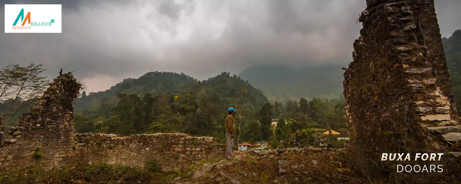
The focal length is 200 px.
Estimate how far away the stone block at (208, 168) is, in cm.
502.0
